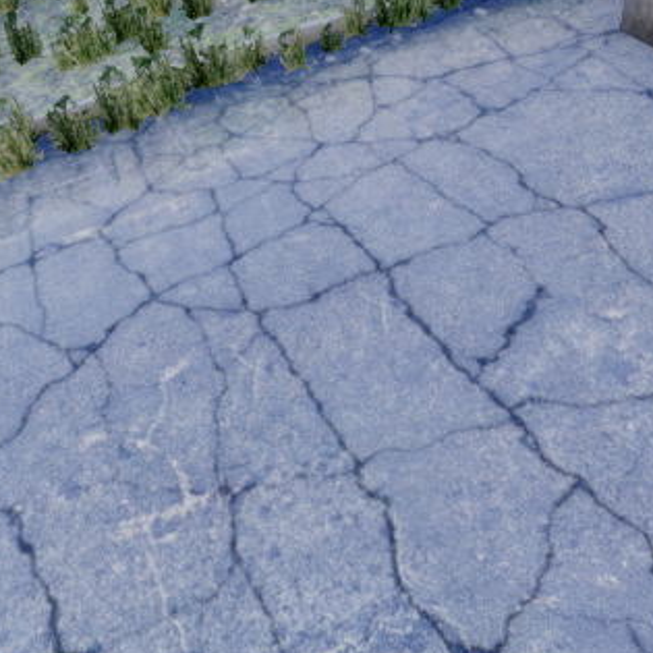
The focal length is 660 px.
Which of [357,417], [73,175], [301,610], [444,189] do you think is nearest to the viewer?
[301,610]

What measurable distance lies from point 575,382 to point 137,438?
1836 millimetres

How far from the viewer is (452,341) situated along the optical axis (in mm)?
3055

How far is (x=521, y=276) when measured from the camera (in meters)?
3.25

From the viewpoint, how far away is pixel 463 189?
3.73 meters

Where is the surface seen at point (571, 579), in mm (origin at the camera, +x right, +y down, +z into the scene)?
(764, 793, 2370)

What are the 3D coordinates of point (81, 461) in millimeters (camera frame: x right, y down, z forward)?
(-1079, 577, 2869)

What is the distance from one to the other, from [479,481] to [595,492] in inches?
15.1

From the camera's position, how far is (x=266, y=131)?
4.43 metres

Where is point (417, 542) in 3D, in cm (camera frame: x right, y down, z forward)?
(30, 74, 250)

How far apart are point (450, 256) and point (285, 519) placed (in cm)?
155

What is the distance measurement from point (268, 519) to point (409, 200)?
1.95 metres

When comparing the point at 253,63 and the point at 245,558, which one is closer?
the point at 245,558

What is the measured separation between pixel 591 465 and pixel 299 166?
2383 millimetres

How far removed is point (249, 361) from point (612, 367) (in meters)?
1.52

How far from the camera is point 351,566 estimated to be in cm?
246

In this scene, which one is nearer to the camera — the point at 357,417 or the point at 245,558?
the point at 245,558

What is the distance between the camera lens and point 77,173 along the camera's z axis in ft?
14.5

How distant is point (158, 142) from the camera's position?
179 inches

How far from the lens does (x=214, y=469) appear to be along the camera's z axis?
9.09ft

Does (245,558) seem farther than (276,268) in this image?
No

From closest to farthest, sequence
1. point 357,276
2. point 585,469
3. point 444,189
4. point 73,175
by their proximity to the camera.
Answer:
point 585,469, point 357,276, point 444,189, point 73,175

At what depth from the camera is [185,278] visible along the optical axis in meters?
3.55
